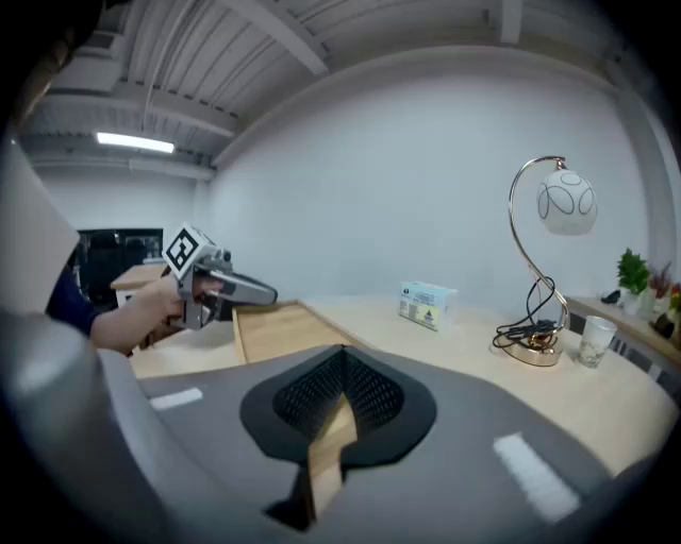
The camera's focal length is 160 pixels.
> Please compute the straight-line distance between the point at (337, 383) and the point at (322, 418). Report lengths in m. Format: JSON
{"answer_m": 0.025}
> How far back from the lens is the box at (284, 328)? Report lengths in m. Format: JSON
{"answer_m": 0.204}
